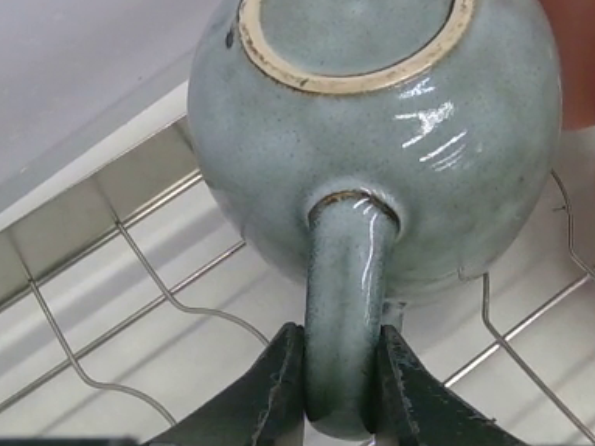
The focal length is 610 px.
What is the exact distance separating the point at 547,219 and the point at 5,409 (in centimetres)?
23.8

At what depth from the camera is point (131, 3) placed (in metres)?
0.321

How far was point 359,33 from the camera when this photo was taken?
0.137m

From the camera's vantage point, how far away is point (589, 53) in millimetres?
181

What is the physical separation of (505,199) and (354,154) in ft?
0.123

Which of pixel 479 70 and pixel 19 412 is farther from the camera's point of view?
pixel 19 412

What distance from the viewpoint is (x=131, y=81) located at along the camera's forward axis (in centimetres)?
34.2

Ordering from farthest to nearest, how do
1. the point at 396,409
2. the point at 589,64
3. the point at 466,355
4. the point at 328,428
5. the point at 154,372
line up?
the point at 154,372 → the point at 466,355 → the point at 589,64 → the point at 328,428 → the point at 396,409

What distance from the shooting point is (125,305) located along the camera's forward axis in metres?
0.270

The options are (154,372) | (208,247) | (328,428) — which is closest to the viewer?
(328,428)

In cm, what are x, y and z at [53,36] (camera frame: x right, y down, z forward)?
(-11.6, -8.9, 30.7)

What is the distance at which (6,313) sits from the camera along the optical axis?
277mm

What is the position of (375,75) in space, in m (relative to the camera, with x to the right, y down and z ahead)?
(0.017, -0.032, 0.132)

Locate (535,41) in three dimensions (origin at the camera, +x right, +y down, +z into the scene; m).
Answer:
(0.055, -0.042, 0.140)

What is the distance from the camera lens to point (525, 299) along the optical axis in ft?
0.761

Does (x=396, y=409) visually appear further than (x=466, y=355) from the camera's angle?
No

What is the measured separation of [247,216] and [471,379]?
121mm

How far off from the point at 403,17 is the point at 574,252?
0.145 meters

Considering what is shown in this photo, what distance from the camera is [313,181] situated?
13.5cm

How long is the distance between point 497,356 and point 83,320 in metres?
0.175

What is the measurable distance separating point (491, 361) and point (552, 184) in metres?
0.084

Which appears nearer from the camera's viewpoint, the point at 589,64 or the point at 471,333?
the point at 589,64

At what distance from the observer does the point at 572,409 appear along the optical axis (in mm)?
208
